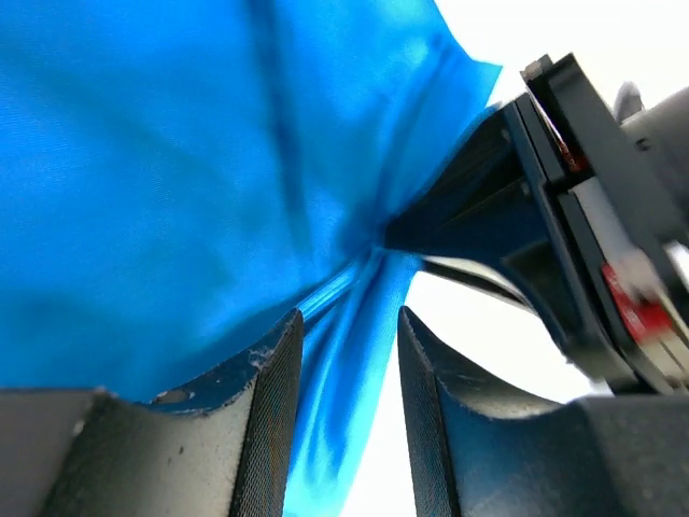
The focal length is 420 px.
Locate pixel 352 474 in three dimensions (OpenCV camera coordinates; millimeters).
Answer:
(1, 107, 209)

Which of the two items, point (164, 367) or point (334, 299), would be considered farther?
point (334, 299)

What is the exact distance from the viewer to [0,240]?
0.368 feet

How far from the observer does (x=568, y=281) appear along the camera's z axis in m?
0.102

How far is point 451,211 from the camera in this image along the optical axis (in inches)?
6.62

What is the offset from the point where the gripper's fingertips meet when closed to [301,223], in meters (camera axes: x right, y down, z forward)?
(-0.018, -0.034, 0.027)

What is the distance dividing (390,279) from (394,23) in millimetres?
120

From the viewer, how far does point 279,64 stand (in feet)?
0.520

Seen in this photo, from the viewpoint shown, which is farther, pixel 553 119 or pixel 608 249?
pixel 553 119

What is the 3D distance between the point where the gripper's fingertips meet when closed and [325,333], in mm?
41

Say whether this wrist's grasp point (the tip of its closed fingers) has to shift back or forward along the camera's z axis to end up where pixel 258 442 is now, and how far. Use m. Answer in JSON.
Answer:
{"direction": "back", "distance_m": 0.073}

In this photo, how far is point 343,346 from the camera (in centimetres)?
19.3

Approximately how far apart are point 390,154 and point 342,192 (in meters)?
0.034

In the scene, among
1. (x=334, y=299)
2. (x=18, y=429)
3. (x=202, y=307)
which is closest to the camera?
(x=18, y=429)

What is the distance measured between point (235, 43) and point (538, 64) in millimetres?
103

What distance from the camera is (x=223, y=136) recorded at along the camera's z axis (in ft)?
0.490

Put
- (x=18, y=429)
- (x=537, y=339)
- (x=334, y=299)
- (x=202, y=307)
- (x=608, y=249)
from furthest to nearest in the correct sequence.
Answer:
(x=537, y=339) → (x=334, y=299) → (x=202, y=307) → (x=608, y=249) → (x=18, y=429)

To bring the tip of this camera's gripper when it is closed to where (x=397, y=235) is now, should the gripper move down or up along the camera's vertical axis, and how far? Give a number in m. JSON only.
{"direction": "up", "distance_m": 0.030}

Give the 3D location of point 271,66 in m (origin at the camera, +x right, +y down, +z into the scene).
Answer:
(-0.029, -0.072, 0.157)

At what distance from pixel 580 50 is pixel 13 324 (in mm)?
397

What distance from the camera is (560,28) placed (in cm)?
30.5

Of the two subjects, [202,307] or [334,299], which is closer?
[202,307]

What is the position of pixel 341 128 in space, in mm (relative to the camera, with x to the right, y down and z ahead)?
(-4, -57, 183)

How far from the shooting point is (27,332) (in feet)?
0.390

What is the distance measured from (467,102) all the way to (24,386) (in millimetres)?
232

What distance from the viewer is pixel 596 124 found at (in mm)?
115

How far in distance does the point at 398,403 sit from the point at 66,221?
0.602 ft
